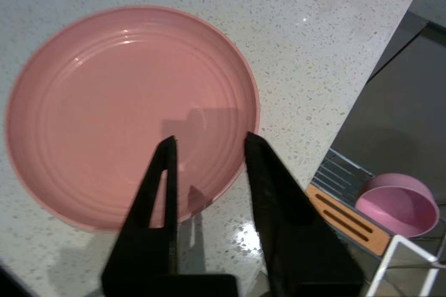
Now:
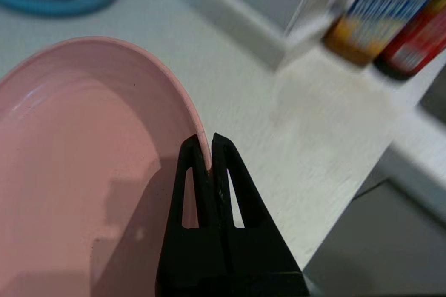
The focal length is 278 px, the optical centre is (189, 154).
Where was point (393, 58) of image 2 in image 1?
out of view
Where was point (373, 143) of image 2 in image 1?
out of view
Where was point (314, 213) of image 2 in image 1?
[343, 76]
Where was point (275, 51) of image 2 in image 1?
out of view
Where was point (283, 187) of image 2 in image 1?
[306, 59]
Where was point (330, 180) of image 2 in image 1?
[355, 39]
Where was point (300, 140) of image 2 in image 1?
[316, 6]
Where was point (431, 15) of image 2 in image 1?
out of view
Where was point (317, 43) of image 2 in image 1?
out of view
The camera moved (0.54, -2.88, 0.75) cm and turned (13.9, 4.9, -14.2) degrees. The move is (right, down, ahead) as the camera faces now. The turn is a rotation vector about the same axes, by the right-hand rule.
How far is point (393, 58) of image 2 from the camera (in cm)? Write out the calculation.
Match in image 1: out of view, so can't triangulate
Estimated depth ~ 38.6 cm
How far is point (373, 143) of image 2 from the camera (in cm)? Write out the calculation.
Match in image 1: out of view, so can't triangulate
Estimated depth ~ 31.1 cm
